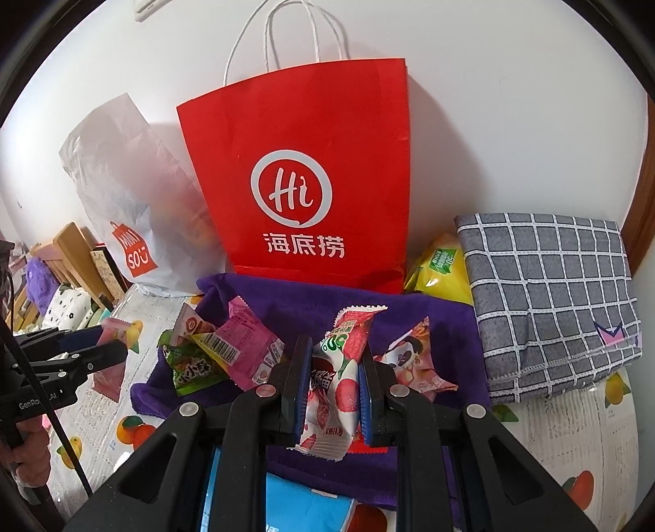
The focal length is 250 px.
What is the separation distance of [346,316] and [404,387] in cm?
4.8

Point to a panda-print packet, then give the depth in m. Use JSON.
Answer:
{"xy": [409, 360], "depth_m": 0.198}

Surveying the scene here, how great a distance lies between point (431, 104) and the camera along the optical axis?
0.746 ft

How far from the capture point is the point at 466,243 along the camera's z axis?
0.891ft

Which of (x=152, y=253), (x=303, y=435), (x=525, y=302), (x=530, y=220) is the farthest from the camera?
(x=152, y=253)

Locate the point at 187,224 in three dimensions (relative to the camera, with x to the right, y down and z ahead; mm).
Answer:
(-194, -72, 293)

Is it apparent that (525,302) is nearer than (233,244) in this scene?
Yes

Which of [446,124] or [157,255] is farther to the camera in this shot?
[157,255]

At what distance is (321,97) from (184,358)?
27.5cm

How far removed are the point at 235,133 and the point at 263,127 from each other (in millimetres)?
31

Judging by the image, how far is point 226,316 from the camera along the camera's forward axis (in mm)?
318

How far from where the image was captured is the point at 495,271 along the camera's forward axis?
245 mm

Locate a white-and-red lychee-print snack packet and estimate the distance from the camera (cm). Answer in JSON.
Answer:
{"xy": [335, 381], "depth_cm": 9.6}

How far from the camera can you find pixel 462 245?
27.8 cm

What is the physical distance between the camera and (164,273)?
30.9 centimetres

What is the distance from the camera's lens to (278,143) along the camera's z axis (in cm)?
19.6

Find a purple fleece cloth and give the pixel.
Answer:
[429,323]

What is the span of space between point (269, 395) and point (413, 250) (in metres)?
0.321

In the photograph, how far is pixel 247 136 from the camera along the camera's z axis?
196 millimetres

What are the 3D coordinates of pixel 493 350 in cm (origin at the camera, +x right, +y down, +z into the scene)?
(15.8, 7.1, 20.4)
